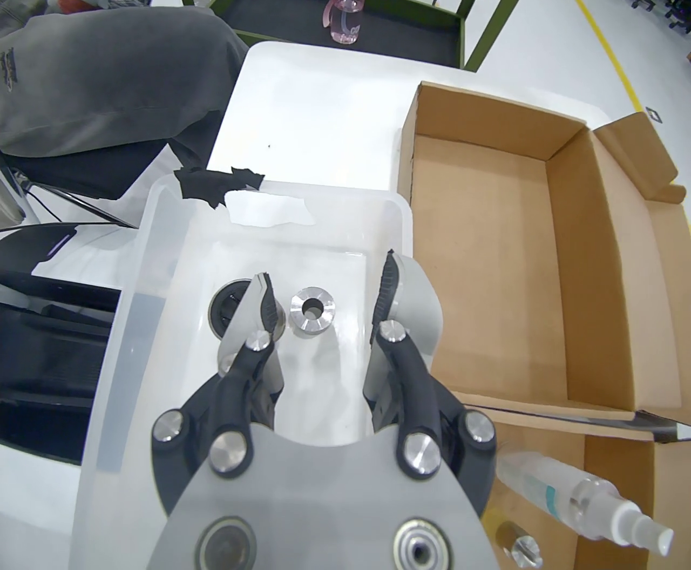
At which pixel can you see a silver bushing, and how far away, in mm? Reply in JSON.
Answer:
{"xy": [312, 311], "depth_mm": 231}

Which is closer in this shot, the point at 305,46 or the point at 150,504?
the point at 150,504

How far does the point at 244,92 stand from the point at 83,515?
0.45 metres

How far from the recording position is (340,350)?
0.26 metres

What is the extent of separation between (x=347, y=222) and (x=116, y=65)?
42.6 centimetres

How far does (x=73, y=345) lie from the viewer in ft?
1.62

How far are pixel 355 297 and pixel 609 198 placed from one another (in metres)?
0.30

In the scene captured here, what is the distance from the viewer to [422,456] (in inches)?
2.17

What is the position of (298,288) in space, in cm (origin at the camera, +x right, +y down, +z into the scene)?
(-4.3, 1.5, 27.5)

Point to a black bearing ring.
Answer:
(224, 310)

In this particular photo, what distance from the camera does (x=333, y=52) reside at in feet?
1.24

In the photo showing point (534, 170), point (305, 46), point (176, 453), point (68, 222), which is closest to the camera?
point (176, 453)

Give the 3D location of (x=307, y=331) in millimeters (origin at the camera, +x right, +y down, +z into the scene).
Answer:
(-26, 47, 215)

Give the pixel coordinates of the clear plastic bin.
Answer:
(135, 259)

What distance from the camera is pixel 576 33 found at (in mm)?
1588

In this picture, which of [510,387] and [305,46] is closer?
[510,387]

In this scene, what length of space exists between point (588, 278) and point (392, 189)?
0.24m

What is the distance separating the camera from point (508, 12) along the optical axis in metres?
0.41

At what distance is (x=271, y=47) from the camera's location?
37.4cm

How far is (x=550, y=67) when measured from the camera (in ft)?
4.61
